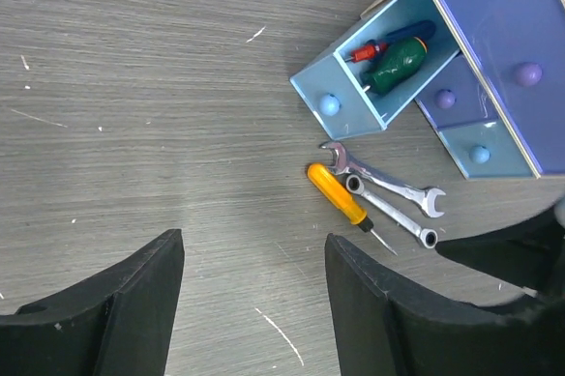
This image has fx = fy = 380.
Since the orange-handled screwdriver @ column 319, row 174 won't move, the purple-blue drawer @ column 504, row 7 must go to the left in the image to meet it.
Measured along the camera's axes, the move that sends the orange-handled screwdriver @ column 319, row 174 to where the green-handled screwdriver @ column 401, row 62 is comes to 75 mm to the right, 104 mm up and 2 mm back.
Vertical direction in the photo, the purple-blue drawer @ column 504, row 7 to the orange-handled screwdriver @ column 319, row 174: down.
